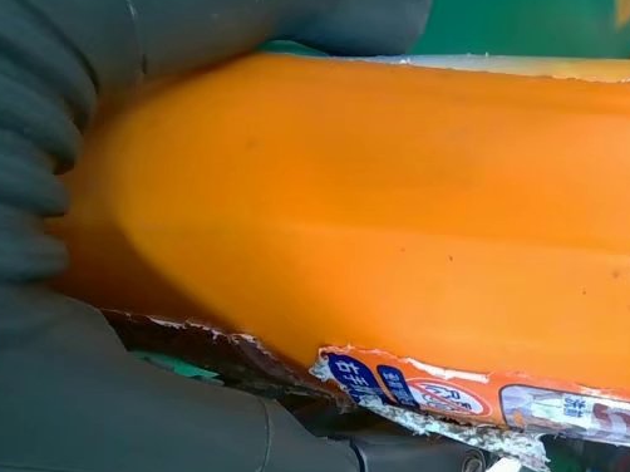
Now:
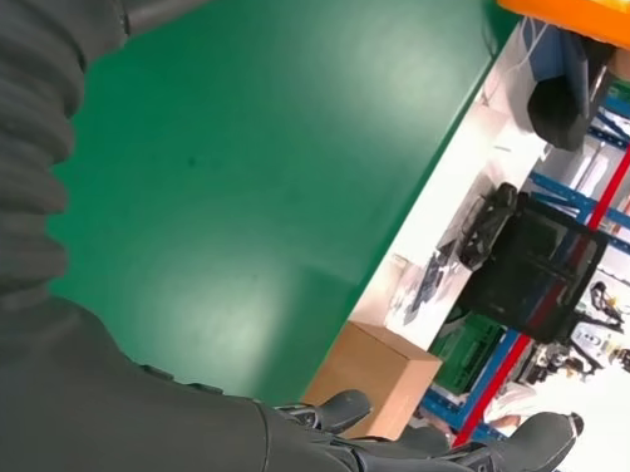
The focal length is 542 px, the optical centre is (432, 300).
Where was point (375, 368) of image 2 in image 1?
out of view
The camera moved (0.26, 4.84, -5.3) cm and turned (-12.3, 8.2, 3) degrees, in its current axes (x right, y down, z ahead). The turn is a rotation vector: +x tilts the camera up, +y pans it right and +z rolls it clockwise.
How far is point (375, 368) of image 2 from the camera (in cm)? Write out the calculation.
Same point in image 1: out of view, so can't triangulate
Estimated depth ≈ 77.5 cm
